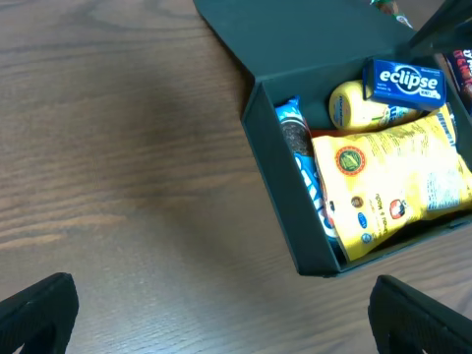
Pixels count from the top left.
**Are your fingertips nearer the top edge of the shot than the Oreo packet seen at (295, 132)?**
no

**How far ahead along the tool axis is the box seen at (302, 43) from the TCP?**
29.3 centimeters

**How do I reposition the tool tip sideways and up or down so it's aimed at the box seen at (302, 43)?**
right by 8.5 centimeters and up by 5.2 centimeters

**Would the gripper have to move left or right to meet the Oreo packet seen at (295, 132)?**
right

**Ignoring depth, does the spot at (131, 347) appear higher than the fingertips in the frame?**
no

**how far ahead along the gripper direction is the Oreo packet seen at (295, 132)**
23.6 centimeters

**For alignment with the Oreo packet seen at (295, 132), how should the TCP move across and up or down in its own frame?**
right by 7.4 centimeters and down by 2.7 centimeters

